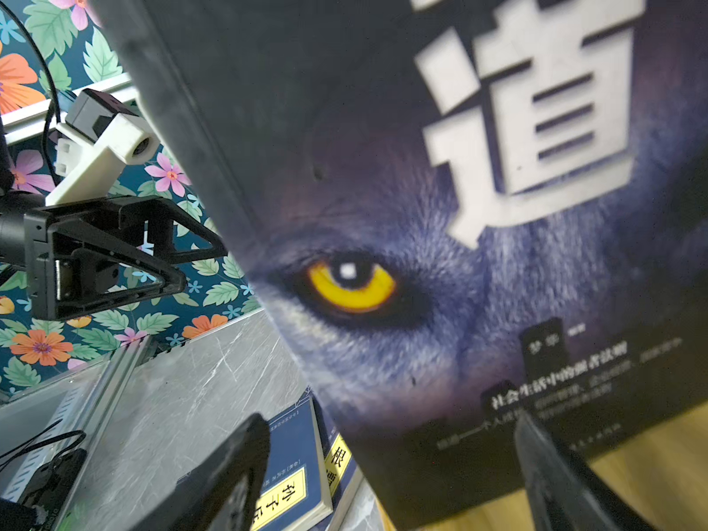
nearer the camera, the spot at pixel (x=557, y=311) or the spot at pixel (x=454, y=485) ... spot at pixel (x=557, y=311)
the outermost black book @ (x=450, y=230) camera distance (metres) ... 0.07
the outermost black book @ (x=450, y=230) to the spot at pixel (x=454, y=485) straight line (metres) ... 0.10
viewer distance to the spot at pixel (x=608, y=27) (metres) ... 0.05
